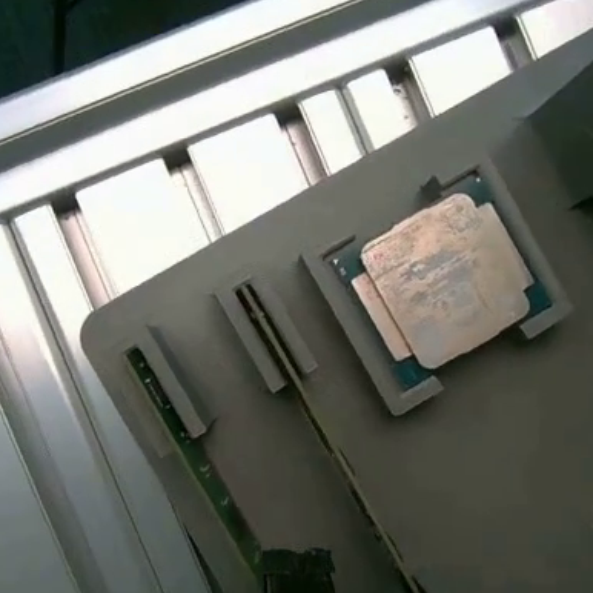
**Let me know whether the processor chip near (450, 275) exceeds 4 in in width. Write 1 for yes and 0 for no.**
0

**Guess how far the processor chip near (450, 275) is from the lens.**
Roughly 0.180 m

